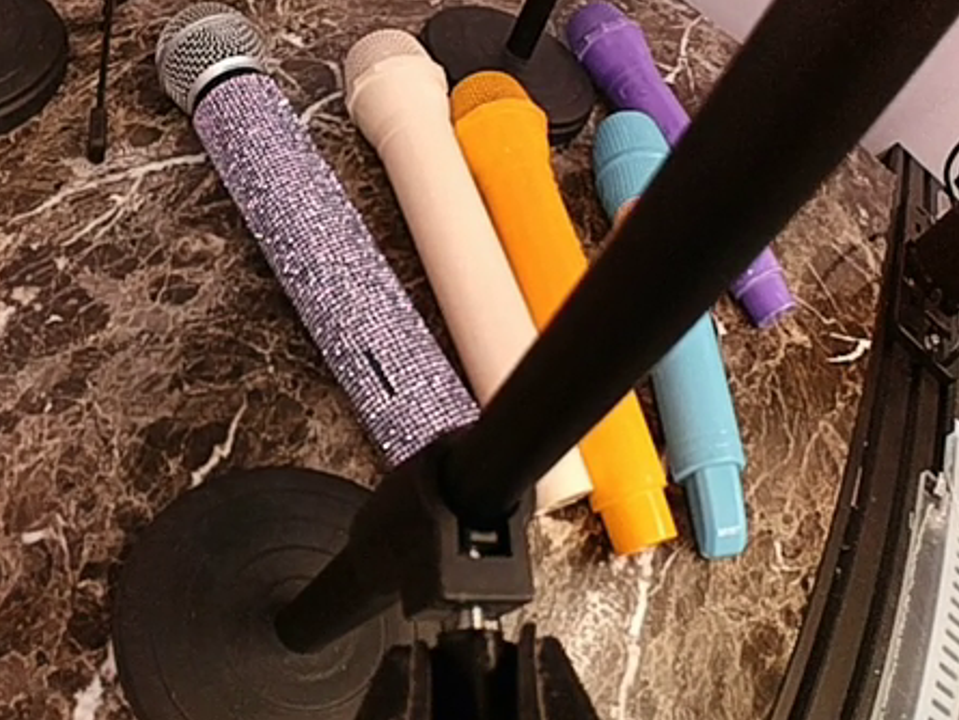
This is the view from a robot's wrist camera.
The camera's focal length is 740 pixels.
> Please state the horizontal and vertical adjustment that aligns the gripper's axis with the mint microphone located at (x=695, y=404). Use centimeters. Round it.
right by 10, then down by 8
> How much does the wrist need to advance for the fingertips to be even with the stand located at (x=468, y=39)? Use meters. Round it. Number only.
0.37
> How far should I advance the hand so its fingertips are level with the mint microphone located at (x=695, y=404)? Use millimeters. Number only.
190
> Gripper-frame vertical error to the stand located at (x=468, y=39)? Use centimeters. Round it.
up by 5
